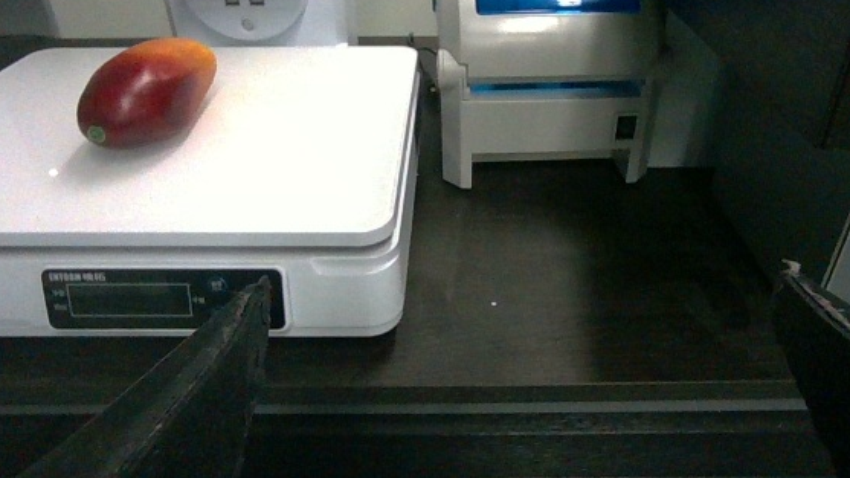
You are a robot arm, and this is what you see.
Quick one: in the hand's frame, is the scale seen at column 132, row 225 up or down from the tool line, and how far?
4.9 inches down.
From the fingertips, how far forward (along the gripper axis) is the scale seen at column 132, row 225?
Approximately 7.3 inches.
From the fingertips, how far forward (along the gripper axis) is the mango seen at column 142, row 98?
Approximately 10.2 inches.
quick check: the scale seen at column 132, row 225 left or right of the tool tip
Left.
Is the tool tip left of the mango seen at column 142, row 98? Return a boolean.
False
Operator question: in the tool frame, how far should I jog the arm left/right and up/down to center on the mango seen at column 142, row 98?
8.0 inches left; 3.2 inches down.
